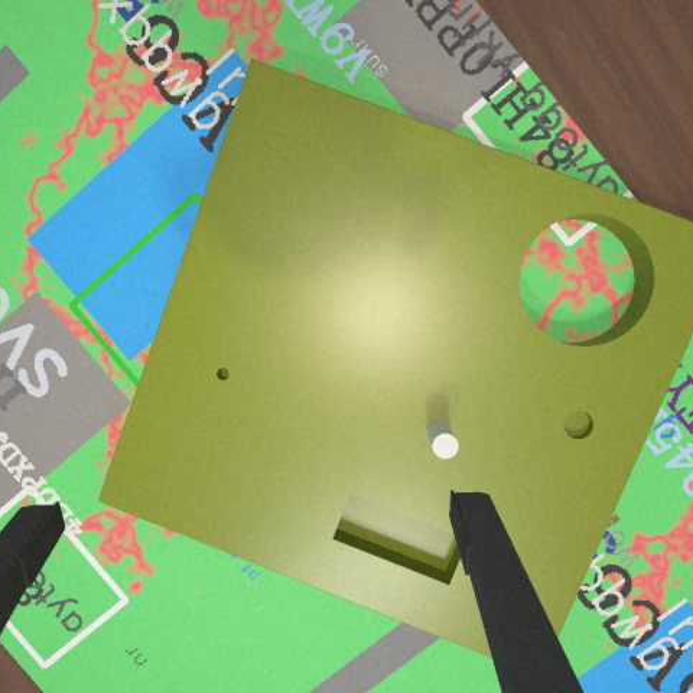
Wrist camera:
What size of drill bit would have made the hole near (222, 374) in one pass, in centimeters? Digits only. 0.5
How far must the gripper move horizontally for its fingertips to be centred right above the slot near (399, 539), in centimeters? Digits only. 6.4
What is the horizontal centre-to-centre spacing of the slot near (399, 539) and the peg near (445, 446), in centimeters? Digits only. 4.6
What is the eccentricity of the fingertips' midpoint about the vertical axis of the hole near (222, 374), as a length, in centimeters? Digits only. 3.8
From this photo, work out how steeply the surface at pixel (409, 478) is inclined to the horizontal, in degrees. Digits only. 0
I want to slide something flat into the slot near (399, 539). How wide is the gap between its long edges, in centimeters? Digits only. 2.0
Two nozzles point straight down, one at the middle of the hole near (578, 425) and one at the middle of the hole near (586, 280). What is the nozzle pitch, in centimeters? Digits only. 5.5
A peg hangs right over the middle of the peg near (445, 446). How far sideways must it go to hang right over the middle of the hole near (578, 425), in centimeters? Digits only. 5.4
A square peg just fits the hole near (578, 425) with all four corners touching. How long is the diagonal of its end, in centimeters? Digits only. 1.1
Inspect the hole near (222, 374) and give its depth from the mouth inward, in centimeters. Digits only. 0.7
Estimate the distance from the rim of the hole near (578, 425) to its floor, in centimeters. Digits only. 0.5
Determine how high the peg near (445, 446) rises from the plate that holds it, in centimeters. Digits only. 2.3
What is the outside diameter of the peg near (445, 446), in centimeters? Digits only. 0.9
